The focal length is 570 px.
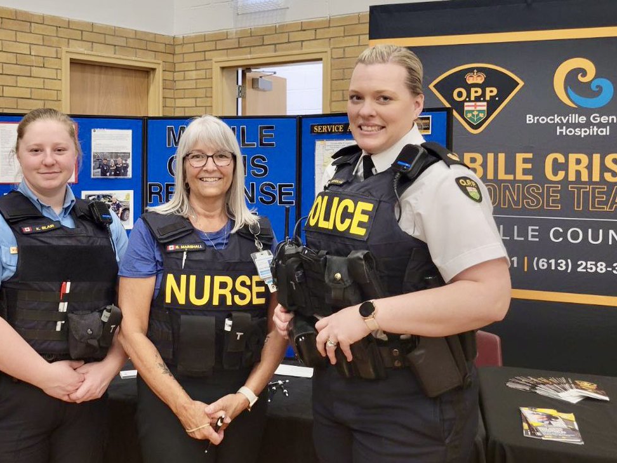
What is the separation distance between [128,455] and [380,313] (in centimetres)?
131

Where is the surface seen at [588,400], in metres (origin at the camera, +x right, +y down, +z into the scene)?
(0.95, 0.57, 1.95)

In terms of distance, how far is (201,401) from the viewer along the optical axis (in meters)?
1.62

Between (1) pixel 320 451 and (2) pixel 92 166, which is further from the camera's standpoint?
(2) pixel 92 166

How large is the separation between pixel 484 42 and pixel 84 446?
3307mm

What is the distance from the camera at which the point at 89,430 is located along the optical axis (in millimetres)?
1682

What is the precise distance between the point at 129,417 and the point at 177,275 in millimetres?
725

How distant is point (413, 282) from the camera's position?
51.0 inches

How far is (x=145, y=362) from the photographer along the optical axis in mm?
1606

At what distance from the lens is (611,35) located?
11.6 ft

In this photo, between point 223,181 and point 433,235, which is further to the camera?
point 223,181

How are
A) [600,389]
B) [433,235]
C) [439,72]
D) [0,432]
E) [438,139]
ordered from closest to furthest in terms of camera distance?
[433,235] < [0,432] < [600,389] < [438,139] < [439,72]

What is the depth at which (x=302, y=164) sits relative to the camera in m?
3.41

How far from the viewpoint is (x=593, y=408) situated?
1892 millimetres

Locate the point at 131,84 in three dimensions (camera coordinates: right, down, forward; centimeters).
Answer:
(-172, -143, 553)

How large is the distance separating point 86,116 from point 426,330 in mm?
3059

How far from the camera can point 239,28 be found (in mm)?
5469

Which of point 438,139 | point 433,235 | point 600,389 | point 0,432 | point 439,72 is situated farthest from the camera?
point 439,72

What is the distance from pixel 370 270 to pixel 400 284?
10 centimetres

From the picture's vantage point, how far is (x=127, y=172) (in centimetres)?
368

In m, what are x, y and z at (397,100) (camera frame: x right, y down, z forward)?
(0.21, -0.31, 1.34)

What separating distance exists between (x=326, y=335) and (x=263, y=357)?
1.56ft

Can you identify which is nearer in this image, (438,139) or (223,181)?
(223,181)
